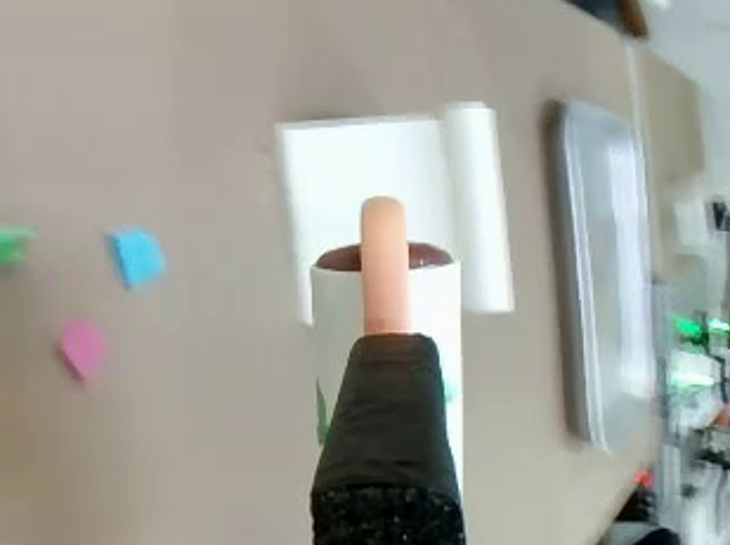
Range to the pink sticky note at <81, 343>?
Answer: 0.318m
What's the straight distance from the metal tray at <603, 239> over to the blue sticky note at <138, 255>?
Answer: 0.728m
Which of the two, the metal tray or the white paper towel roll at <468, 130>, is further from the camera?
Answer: the metal tray
